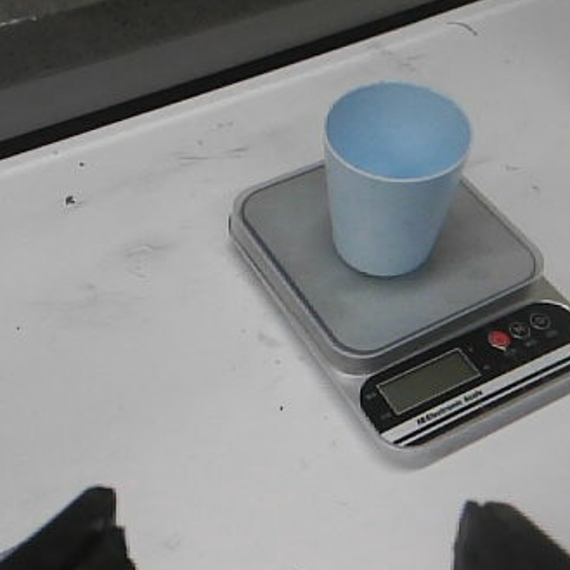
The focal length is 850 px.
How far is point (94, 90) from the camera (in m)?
0.595
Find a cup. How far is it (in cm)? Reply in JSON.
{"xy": [395, 136], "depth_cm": 46.4}
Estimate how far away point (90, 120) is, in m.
0.613
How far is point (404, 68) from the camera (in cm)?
66.1
